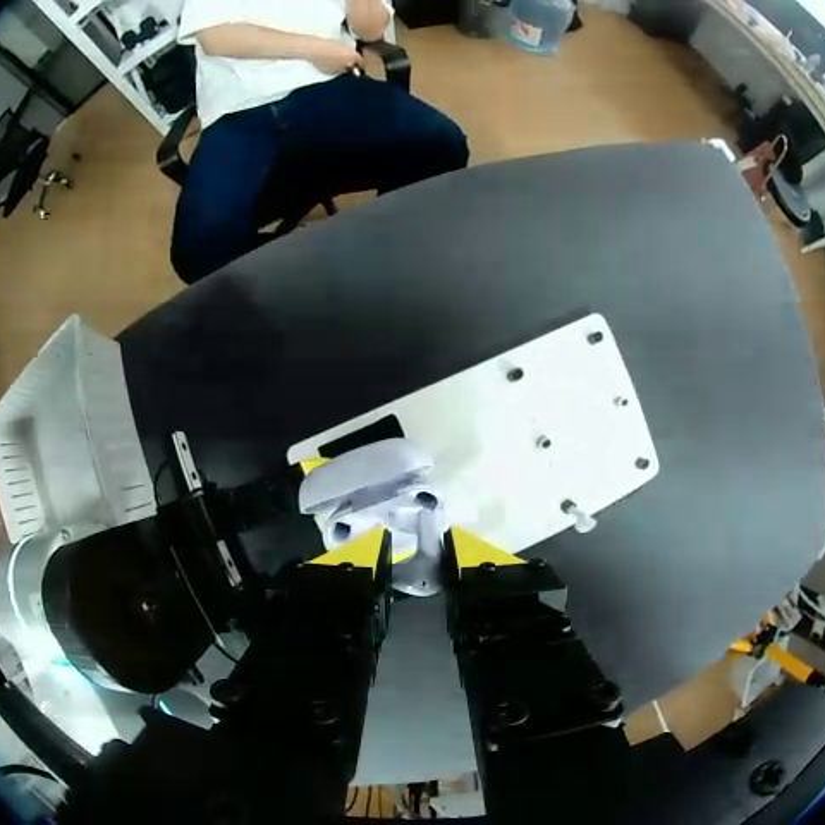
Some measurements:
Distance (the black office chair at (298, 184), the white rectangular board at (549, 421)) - 686 mm.
